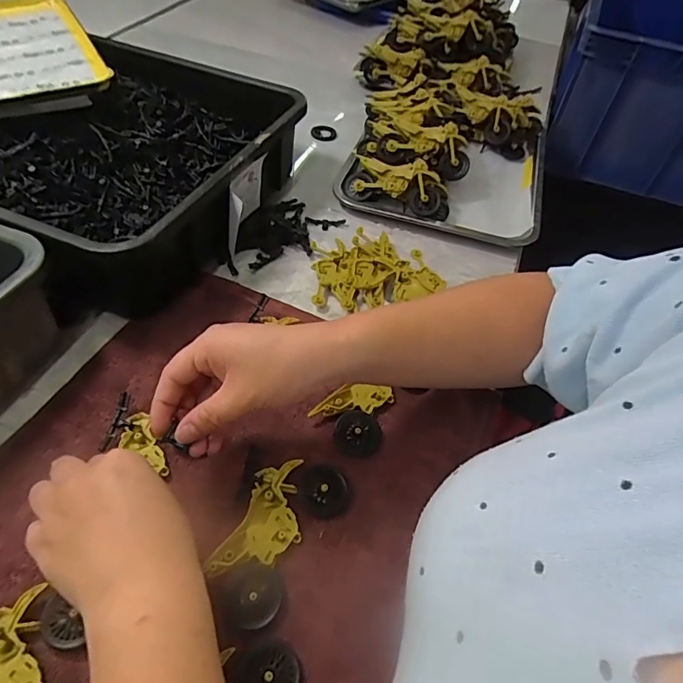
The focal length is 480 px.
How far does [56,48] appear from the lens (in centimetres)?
60.3

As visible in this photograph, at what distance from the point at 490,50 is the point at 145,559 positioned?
3.086 ft

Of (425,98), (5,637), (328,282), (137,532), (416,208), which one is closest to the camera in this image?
(137,532)

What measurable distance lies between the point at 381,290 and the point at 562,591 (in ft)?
1.16

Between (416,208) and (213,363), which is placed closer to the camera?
(213,363)

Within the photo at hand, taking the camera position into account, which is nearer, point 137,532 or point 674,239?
point 137,532

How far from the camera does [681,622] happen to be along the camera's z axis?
0.16 m

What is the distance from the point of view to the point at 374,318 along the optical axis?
32.6cm

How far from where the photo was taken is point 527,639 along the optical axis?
0.19 meters

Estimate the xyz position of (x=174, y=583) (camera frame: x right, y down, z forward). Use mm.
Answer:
(-82, 119, 237)

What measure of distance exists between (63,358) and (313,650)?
0.33 metres

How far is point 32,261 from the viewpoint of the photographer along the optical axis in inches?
14.59

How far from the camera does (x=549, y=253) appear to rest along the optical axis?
0.99m

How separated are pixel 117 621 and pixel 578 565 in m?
0.20

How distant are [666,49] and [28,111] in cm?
85.7

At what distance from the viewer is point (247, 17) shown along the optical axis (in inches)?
41.31

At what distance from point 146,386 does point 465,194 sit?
48.0cm

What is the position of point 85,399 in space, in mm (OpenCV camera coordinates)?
(-211, 48, 399)

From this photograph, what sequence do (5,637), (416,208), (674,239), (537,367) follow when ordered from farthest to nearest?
1. (674,239)
2. (416,208)
3. (537,367)
4. (5,637)

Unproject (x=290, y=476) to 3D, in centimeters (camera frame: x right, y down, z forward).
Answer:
(-3.9, 10.2, 36.4)

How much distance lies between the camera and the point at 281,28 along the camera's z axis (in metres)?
1.11

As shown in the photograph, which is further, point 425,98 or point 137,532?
point 425,98

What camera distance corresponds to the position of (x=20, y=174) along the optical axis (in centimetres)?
52.1
